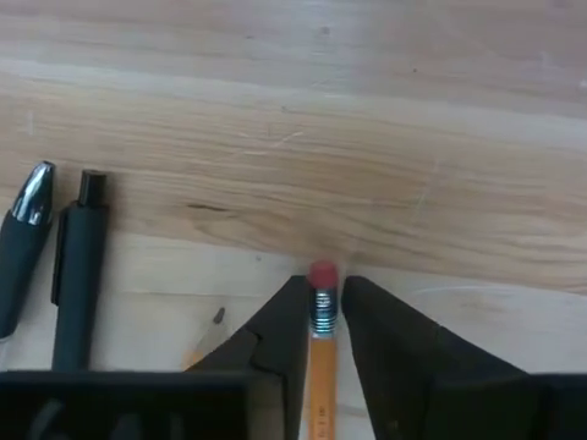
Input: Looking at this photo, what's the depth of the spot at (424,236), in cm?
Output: 9.3 centimetres
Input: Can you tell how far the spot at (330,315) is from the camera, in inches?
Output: 3.7 inches
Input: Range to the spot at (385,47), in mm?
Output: 85 millimetres
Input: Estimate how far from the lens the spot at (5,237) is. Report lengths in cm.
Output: 8.9 centimetres
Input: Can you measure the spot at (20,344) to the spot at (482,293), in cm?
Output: 11.7 centimetres
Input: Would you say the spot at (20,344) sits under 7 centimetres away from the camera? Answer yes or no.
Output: No
